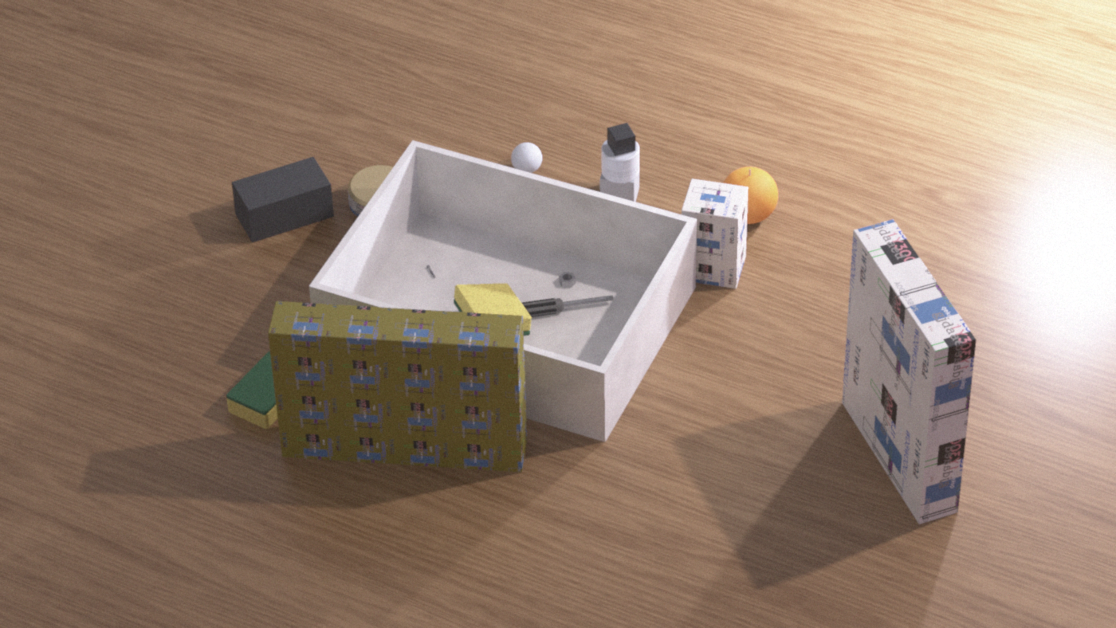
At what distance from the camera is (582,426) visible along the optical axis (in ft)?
12.704

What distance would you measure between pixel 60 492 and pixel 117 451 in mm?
92

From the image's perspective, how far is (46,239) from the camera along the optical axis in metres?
4.158

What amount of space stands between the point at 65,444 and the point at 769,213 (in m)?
0.968

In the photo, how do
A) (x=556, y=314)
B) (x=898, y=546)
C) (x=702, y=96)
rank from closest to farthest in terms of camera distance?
(x=898, y=546), (x=556, y=314), (x=702, y=96)

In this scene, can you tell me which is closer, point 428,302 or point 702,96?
point 428,302

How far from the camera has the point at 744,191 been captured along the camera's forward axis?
13.180 ft

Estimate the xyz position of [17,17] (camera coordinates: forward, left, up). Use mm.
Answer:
(4498, 775, 426)

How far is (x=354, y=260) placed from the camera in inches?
157.58

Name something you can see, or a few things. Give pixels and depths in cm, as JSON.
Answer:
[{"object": "box", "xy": [718, 230], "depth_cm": 400.3}, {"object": "ball", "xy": [526, 157], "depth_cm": 420.6}]

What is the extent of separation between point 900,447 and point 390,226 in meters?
0.762

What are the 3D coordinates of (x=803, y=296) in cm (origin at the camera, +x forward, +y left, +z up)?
(405.5, -31.8, 2.3)

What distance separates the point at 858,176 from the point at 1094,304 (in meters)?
0.382

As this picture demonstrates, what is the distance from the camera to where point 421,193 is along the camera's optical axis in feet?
13.622

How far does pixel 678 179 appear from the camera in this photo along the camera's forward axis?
13.850 ft

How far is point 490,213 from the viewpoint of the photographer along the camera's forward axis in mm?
4123

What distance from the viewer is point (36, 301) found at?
4072 millimetres

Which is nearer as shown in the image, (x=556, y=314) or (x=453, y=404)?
(x=453, y=404)
